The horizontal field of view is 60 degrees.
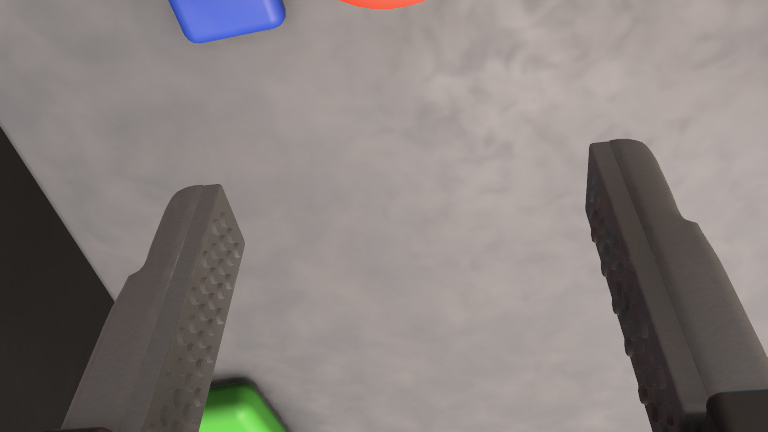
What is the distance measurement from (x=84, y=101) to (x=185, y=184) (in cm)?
8.4

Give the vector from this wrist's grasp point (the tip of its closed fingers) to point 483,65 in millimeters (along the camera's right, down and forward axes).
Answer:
(55, -86, 268)

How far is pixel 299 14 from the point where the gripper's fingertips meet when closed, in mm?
277

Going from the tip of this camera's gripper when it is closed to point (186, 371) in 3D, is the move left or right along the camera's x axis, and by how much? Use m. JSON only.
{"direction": "left", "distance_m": 0.035}

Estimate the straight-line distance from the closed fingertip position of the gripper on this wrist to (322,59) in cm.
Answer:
28.5

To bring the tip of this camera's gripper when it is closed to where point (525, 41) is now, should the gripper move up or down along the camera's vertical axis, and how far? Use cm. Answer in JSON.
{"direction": "up", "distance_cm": 9.7}

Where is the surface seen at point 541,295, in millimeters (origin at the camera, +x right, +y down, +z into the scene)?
(127, 64, 537)

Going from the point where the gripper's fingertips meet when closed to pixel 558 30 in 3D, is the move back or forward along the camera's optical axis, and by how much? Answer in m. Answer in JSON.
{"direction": "forward", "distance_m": 0.251}

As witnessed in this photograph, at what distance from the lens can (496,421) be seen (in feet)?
2.19

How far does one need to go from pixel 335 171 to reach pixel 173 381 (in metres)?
0.36

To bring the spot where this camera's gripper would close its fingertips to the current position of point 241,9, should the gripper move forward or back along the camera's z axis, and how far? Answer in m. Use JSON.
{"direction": "forward", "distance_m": 0.228}

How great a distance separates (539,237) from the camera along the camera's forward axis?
49.3 centimetres

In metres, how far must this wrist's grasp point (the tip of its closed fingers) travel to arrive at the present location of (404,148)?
0.31

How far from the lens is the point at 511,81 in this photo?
0.41 meters

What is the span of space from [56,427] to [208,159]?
866 mm

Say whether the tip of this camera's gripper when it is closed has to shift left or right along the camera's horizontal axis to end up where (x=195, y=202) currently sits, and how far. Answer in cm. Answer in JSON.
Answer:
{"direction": "left", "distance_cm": 3.9}

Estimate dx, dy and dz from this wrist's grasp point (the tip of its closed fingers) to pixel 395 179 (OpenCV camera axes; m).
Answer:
(0.004, -0.021, 0.329)

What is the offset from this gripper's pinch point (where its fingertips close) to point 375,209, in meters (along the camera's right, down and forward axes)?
(-0.010, -0.001, 0.348)

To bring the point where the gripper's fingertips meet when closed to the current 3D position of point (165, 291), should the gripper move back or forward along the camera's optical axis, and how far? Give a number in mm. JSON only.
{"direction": "back", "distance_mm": 22}

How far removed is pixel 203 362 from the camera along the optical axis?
110 millimetres
